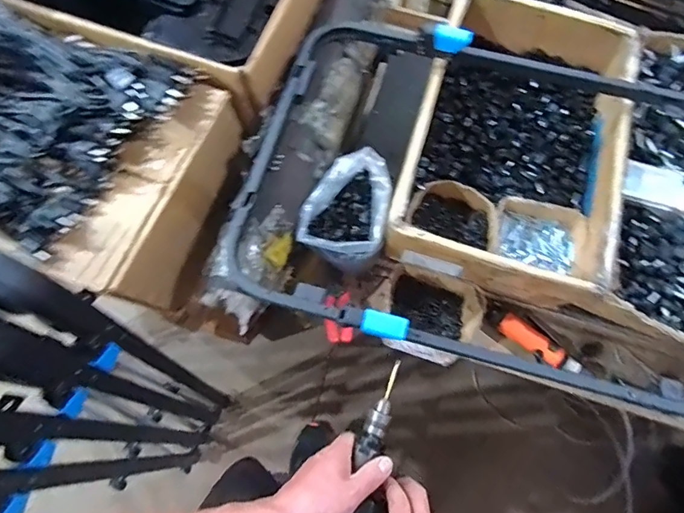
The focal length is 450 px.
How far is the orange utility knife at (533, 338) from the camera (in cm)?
80.9
